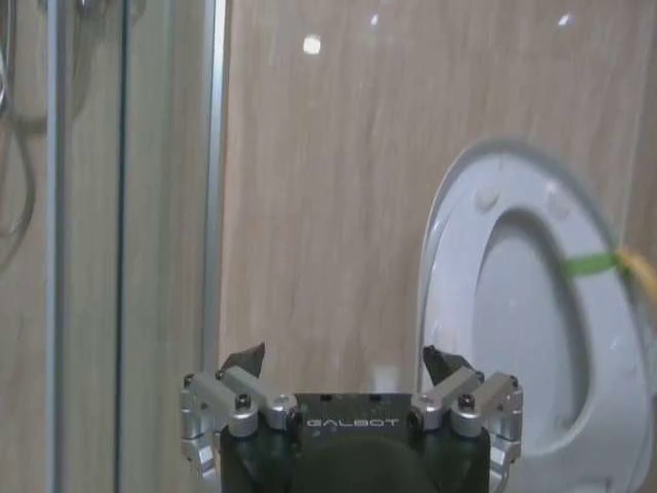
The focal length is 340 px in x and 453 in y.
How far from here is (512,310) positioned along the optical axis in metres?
0.603

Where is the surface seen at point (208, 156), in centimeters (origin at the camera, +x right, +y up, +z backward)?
(-29.0, 16.7, -79.7)

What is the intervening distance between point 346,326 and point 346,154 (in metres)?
0.334

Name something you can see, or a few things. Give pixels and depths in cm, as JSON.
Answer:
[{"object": "lid", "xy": [534, 309], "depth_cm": 60.3}]

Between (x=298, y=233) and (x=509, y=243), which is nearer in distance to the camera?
(x=509, y=243)

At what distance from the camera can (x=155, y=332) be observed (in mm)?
619

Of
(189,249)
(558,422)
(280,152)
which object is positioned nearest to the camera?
(558,422)

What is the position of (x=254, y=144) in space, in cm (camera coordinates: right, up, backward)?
(-19.2, 20.1, -84.6)

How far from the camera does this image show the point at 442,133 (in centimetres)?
86.2

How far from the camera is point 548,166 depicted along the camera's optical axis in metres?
0.622

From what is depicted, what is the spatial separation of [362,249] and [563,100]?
60.9cm

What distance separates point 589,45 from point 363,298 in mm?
774

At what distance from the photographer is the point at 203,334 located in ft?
2.671

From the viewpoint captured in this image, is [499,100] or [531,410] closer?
[531,410]

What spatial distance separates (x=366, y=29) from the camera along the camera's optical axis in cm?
83.6

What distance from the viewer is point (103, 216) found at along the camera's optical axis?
438 mm

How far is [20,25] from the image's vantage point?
0.845 meters

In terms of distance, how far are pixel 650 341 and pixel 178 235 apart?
86.7cm
